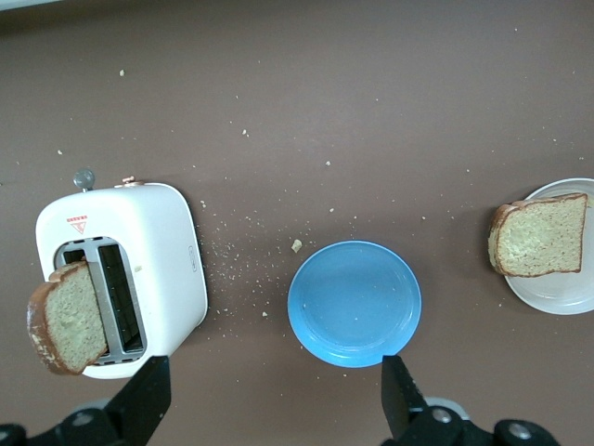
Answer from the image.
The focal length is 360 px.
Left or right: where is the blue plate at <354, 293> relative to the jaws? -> right
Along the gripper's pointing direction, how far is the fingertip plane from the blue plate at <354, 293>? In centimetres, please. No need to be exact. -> 38
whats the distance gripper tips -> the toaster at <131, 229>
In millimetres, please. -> 294
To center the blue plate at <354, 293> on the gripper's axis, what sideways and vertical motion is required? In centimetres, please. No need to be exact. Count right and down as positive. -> (9, 7)
